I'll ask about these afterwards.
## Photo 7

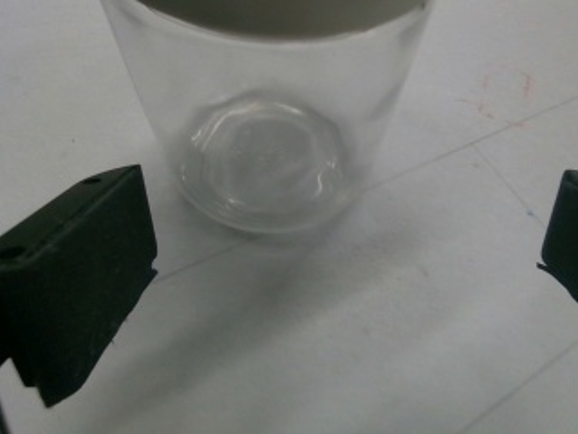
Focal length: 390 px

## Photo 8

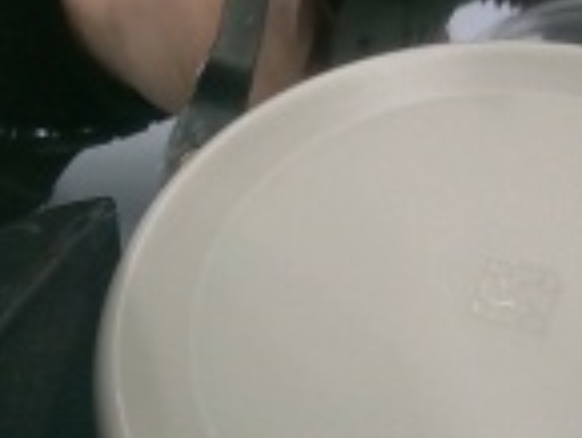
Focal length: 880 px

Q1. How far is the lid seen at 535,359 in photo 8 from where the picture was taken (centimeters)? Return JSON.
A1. {"result_cm": 7.2}

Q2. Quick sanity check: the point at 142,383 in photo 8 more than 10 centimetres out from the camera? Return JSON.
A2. {"result": false}

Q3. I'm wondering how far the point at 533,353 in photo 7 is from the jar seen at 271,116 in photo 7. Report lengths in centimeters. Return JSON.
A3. {"result_cm": 14.8}

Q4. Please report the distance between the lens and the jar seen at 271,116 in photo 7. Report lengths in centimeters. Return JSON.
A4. {"result_cm": 18.8}

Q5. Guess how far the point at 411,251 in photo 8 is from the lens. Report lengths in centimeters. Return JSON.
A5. {"result_cm": 8.1}

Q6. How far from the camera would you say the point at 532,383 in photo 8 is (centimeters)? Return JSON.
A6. {"result_cm": 7.1}

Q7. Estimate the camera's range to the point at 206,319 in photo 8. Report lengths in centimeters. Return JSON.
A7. {"result_cm": 7.9}

